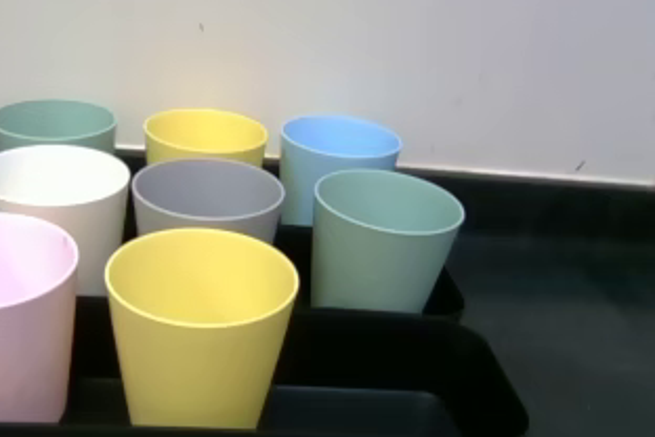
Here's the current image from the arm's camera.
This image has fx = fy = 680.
point-to-point distance the black tray located at (395, 419)–the yellow cup located at (204, 284):
117 mm.
width of the yellow cup located at (204, 284):
64 mm.
